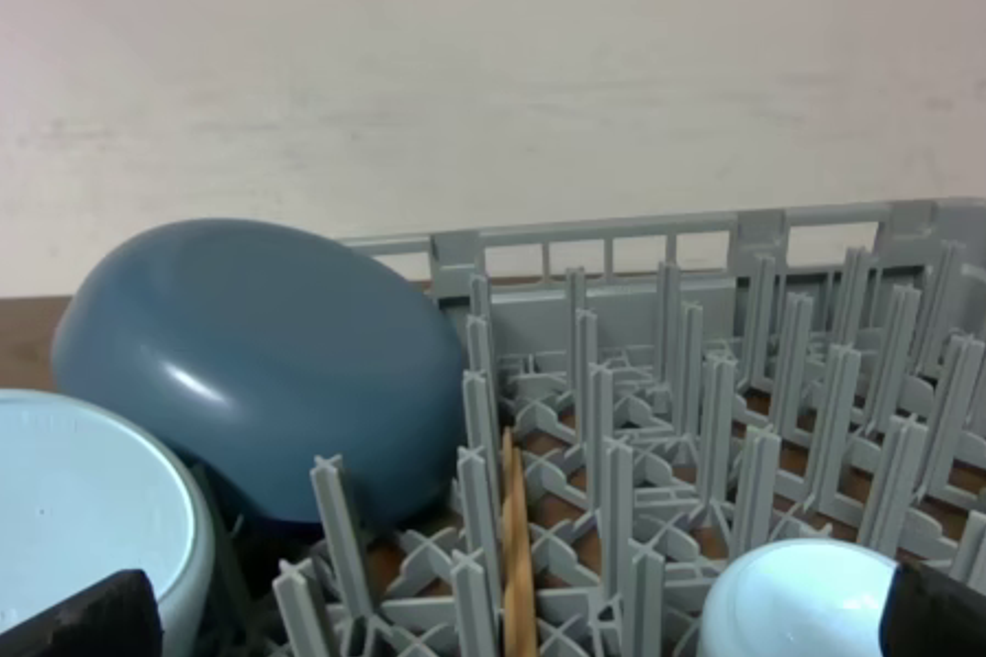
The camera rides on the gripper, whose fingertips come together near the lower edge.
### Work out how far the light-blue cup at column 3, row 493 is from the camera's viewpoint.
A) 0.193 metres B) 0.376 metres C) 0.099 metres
A

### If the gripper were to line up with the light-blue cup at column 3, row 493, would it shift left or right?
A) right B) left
B

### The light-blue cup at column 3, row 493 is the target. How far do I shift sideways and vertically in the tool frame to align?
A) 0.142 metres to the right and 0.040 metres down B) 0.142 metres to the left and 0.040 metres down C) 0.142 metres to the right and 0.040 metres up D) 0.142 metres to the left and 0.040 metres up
B

